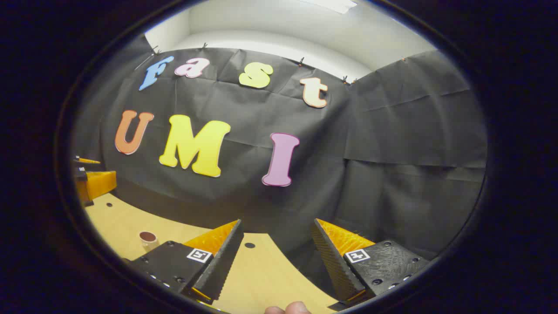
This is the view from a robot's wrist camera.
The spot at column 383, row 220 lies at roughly 55.2 centimeters from the camera.
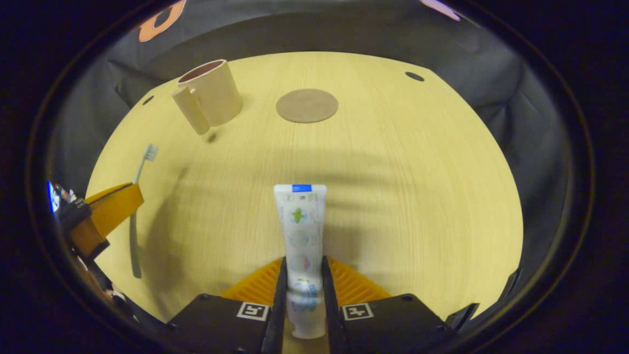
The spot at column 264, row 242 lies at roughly 14.5 centimeters from the camera.
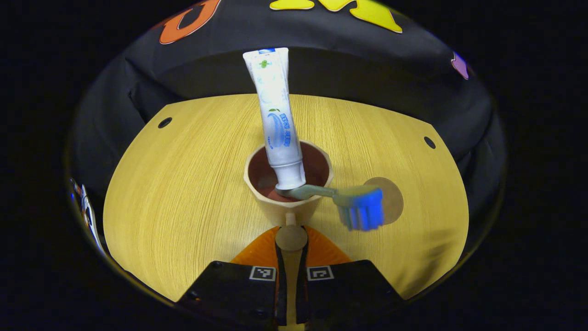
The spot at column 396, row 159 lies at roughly 28.2 centimeters from the camera.
